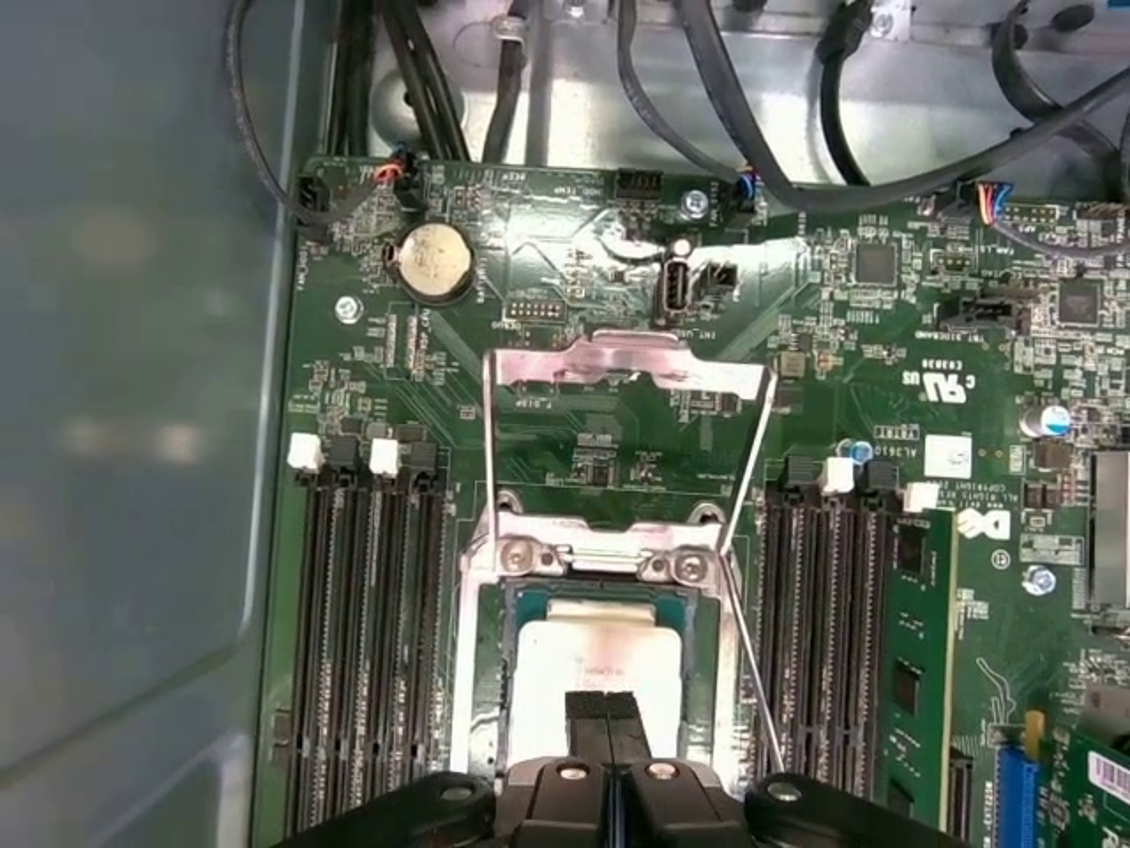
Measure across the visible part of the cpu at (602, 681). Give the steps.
True span ≈ 4.5 cm
Edge pixels: (511, 681), (682, 681)
Span in pixels = 682 − 511 = 171 px
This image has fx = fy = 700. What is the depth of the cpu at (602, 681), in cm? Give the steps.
Distance from the camera = focal length × true span / span in pixels = 700 × 4.5 / 171 = 18.4 cm
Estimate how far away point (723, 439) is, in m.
0.193
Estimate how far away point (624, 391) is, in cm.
19.4
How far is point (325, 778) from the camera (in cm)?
18.7
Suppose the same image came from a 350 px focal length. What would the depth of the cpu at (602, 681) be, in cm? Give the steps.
Distance from the camera = focal length × true span / span in pixels = 350 × 4.5 / 171 = 9.2 cm
